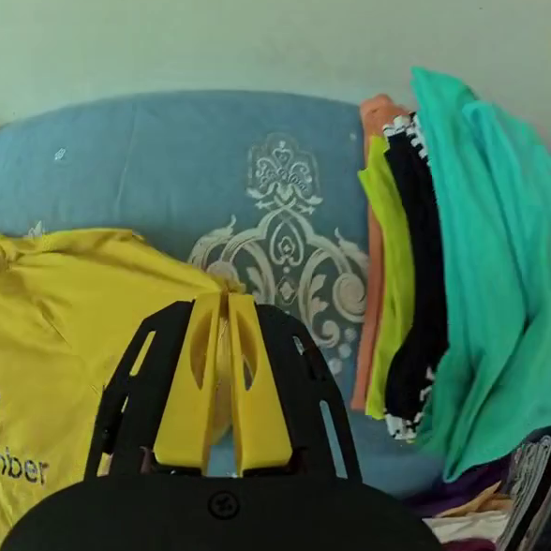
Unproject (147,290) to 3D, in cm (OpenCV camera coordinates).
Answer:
(-16.0, 1.7, 30.5)

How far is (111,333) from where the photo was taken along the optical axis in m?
0.28

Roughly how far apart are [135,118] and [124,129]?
0.101 ft

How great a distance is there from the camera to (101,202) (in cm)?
33.5

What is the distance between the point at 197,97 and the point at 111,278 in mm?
354

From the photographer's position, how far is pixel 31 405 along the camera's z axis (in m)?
0.24

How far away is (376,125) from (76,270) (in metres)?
0.48

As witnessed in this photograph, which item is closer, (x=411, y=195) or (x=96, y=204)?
(x=411, y=195)

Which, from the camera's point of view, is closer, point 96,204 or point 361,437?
point 361,437

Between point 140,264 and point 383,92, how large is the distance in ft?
1.71

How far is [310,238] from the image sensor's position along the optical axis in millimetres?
354

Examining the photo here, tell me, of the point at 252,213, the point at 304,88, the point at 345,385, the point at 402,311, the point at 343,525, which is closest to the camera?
the point at 343,525

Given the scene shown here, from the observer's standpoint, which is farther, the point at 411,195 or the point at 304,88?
the point at 304,88

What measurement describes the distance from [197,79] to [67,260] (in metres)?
0.40

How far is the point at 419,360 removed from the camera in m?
0.21

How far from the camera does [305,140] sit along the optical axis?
0.40 m

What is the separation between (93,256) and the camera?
0.31 m

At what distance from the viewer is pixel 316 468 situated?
54 millimetres

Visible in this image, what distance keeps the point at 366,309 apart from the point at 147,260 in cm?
27.8

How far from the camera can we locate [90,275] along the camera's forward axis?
0.984 feet

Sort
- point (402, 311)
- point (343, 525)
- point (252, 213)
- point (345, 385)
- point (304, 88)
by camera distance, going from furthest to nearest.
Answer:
point (304, 88) > point (252, 213) > point (345, 385) > point (402, 311) > point (343, 525)

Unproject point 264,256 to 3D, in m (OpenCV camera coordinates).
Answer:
(-0.014, -0.025, 0.340)

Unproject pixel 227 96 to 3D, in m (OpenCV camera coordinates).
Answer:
(-0.074, -0.328, 0.416)
